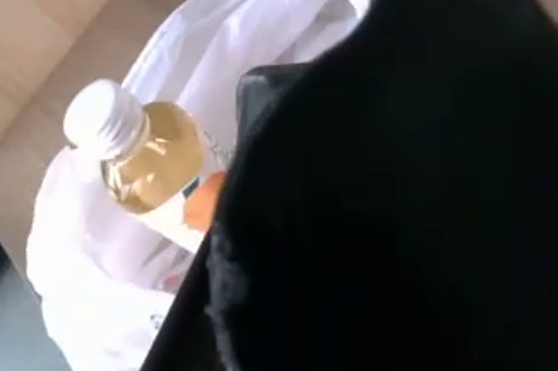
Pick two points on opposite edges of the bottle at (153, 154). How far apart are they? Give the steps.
Real span ≈ 6.5 cm
Edge pixels: (112, 196), (191, 118)
Apparent span = √((191 − 112)² + (196 − 118)²) = 111 px
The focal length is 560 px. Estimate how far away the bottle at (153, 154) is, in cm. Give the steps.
Depth = focal length × real span / apparent span = 560 × 6.5 / 111 = 32.8 cm
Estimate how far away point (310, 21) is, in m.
0.43
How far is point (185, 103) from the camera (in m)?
0.46
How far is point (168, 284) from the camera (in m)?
0.44
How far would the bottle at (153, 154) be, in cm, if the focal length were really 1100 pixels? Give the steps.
Depth = focal length × real span / apparent span = 1100 × 6.5 / 111 = 64.4 cm
